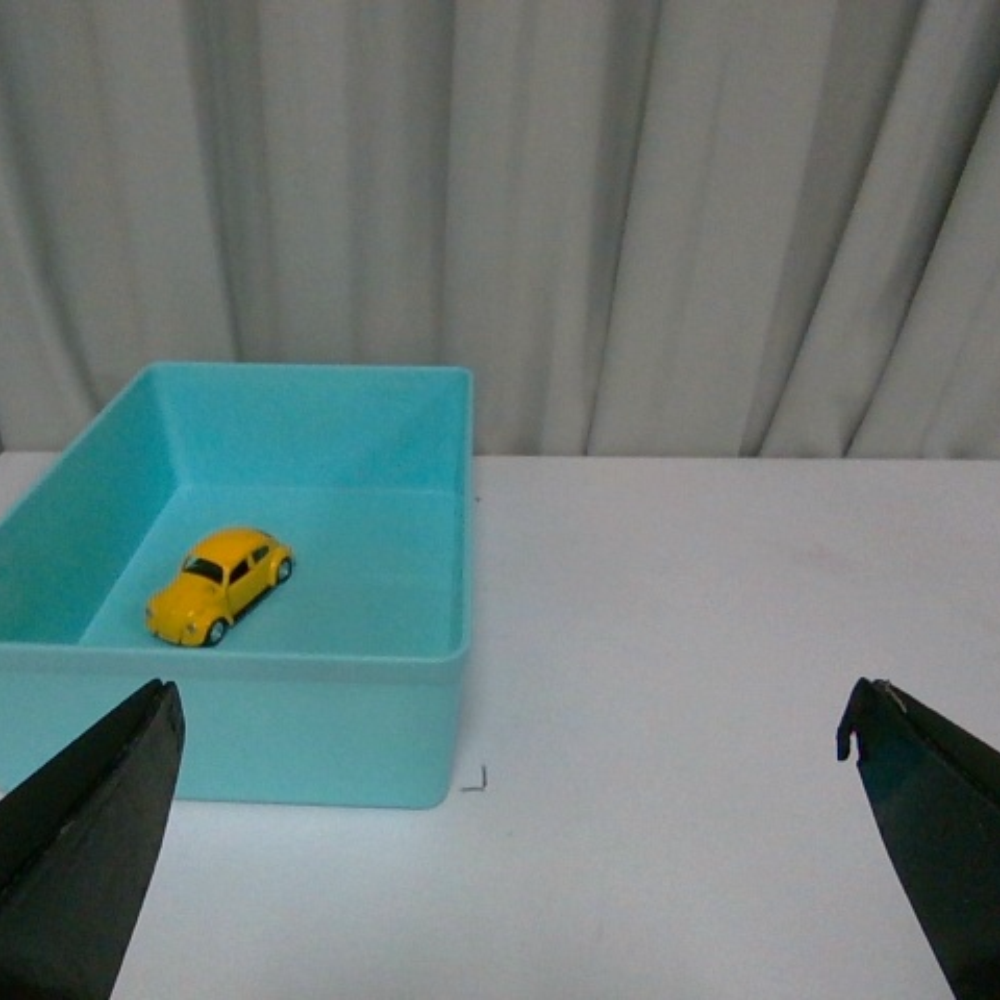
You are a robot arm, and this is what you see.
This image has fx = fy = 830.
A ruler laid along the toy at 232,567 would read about 3.5 in.
